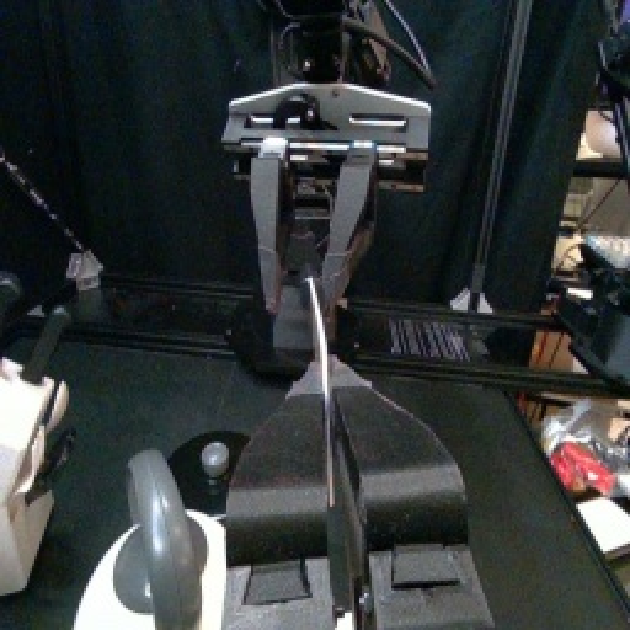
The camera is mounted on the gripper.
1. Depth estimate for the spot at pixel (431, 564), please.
It's about 7.1 cm away.
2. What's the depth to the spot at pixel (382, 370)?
62.0 cm from the camera.
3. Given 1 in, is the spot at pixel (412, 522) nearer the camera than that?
nope
